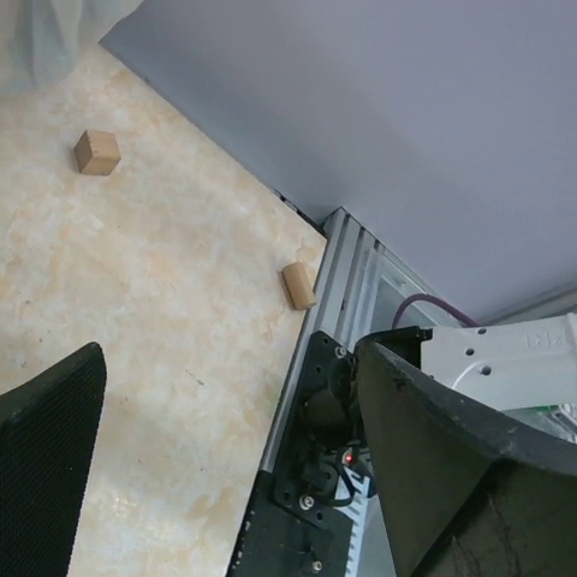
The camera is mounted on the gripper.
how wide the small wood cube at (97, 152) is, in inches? approx. 1.8 in
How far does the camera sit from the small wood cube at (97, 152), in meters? approx. 0.476 m
